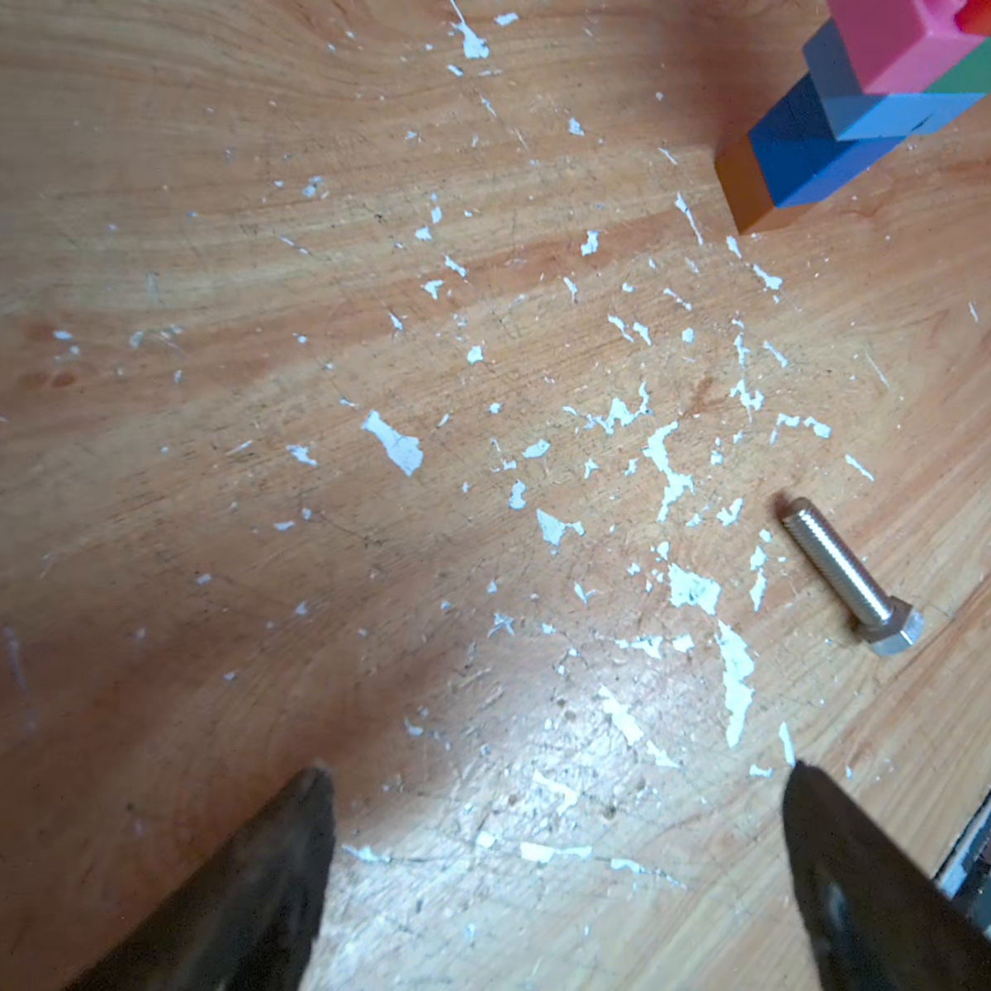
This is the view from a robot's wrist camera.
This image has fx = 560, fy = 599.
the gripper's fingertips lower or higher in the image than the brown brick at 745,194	Lower.
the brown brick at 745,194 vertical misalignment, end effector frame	Up 8.3 cm.
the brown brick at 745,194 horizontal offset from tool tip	Right 8.1 cm.
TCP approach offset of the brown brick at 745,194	19.7 cm.
